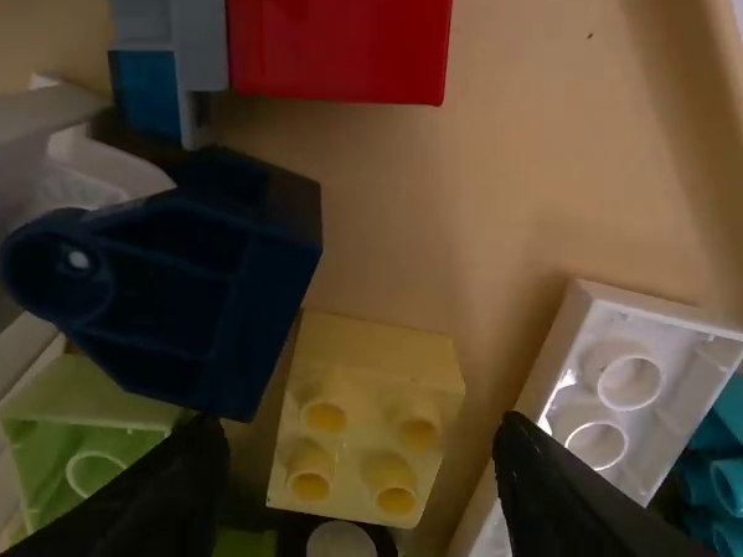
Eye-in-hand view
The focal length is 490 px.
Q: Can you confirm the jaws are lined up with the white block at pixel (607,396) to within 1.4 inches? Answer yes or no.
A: no
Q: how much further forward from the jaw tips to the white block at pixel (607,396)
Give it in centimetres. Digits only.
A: 0.7
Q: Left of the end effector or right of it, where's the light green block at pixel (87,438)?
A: left
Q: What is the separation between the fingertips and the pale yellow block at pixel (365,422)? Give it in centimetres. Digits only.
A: 0.7
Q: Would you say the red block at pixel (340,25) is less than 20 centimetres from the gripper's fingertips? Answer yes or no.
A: yes
